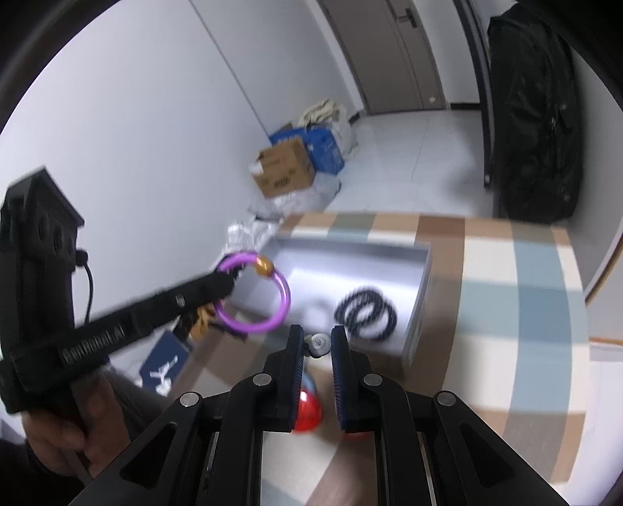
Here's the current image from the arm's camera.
In camera coordinates, the spot at (151, 136) has a depth of 68.7cm.
The estimated depth of the spot at (427, 132) from the camera is 139.5cm.
Measured point to point, the red ball at (308, 413) and the spot at (427, 132) are 183.7cm apart.
The estimated depth of the red ball at (308, 413) from the camera is 17.3cm.
The distance of the spot at (513, 350) from the spot at (510, 297) is about 5.5cm.
The spot at (513, 350) has a depth from the camera of 14.5cm.
